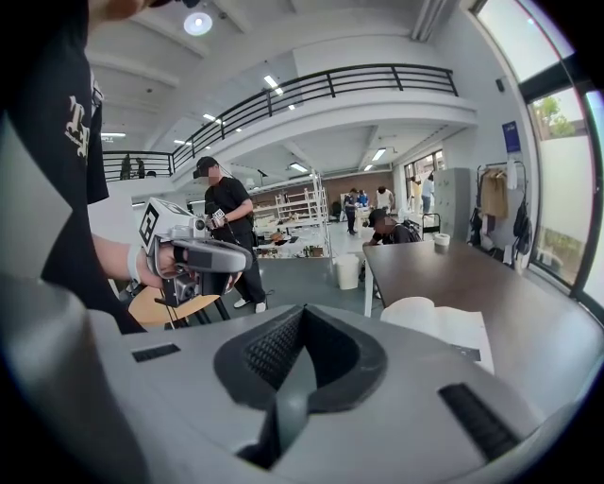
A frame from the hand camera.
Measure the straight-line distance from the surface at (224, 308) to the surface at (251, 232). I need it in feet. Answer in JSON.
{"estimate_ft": 2.8}

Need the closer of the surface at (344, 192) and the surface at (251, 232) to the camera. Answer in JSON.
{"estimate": "surface at (251, 232)"}

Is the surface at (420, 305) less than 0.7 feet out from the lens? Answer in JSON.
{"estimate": false}

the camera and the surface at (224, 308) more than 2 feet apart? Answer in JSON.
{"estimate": true}

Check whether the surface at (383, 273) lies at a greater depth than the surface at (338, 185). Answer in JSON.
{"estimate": false}

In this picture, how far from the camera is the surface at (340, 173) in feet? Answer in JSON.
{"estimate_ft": 17.4}

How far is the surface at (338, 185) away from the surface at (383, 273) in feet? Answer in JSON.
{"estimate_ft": 17.7}

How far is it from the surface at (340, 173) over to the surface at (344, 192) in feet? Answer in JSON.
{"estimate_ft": 2.6}

